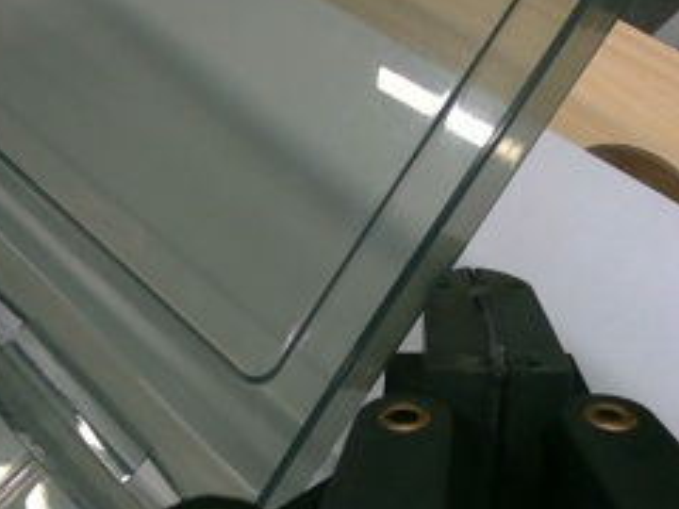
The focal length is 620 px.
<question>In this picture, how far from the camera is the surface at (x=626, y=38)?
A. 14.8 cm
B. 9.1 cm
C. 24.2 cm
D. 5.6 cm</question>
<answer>C</answer>
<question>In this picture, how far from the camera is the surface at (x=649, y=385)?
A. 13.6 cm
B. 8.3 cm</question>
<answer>A</answer>
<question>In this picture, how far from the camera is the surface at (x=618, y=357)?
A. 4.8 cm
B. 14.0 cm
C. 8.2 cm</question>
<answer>B</answer>
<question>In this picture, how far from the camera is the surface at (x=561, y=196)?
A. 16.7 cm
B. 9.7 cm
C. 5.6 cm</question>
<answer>A</answer>
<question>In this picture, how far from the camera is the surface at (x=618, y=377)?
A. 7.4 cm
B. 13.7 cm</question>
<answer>B</answer>
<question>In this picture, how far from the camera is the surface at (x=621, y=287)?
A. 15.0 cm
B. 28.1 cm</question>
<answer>A</answer>
